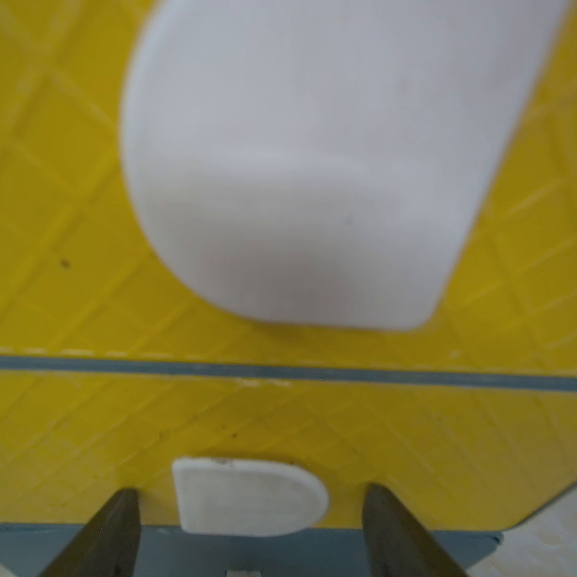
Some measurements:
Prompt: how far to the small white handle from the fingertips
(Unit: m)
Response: 0.007m

